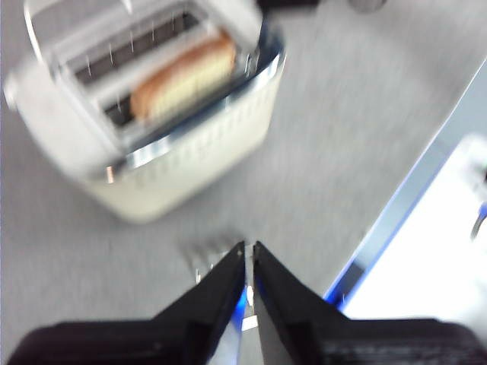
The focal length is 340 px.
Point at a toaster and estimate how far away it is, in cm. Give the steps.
Position in the image: (70, 90)
Edges: (18, 111), (272, 111)
Span in pixels = 272 - 18 = 254 px
Physical span ≈ 25.5 cm
Depth = focal length * physical span / span in pixels = 340 * 25.5 / 254 = 34.1 cm
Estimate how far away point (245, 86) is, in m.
0.329
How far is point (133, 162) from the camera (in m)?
0.296
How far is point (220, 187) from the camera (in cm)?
48.5
